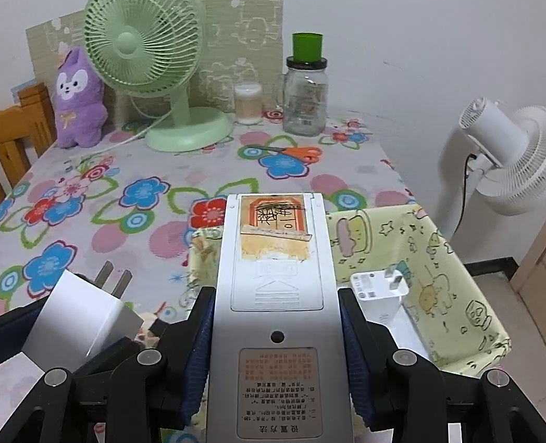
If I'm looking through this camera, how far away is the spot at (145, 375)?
7.0cm
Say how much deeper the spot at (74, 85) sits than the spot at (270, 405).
43.3cm
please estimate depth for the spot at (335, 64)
61.9cm
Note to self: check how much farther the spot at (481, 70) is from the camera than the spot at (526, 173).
10.4cm
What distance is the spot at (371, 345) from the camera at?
8.3cm
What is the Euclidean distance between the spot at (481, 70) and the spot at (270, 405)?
85.8cm
